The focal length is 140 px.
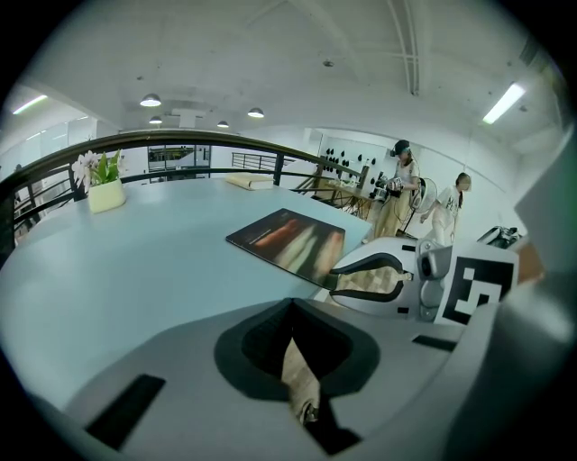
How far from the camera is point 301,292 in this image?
0.542ft

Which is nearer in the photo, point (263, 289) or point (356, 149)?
point (263, 289)

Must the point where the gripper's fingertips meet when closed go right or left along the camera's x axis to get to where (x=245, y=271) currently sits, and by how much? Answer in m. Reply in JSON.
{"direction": "left", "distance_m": 0.065}

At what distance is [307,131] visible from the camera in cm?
410.0

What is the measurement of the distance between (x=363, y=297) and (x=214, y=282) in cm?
18.0

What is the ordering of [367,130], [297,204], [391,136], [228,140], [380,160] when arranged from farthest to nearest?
[380,160] > [367,130] > [391,136] > [228,140] > [297,204]

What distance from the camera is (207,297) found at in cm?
13.2

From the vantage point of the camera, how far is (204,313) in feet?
0.376

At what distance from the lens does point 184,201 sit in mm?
346

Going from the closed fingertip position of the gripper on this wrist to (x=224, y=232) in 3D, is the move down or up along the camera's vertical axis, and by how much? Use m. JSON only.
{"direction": "up", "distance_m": 0.050}

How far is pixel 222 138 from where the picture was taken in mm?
695

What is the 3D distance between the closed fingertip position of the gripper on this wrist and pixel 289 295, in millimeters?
54

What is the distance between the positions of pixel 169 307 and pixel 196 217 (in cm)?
22.3

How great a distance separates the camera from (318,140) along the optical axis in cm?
484.6

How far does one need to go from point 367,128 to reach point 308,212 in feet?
12.646

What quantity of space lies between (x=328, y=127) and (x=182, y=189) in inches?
168.18

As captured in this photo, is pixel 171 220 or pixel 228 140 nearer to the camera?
pixel 171 220

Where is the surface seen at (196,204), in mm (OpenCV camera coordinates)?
(-255, -74, 338)

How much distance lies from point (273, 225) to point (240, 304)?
0.196m

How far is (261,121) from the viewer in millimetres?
4523

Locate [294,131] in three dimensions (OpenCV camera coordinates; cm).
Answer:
(26.7, -359.2, 427.0)

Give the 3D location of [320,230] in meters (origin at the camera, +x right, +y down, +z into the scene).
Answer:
(0.082, -0.003, 0.325)

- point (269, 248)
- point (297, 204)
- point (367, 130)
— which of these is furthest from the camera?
point (367, 130)

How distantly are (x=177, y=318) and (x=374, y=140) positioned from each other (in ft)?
19.267

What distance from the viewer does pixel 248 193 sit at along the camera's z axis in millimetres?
509

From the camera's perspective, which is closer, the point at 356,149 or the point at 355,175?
the point at 355,175

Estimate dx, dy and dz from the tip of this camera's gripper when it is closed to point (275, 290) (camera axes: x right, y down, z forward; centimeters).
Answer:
(-2.2, 2.0, 5.1)
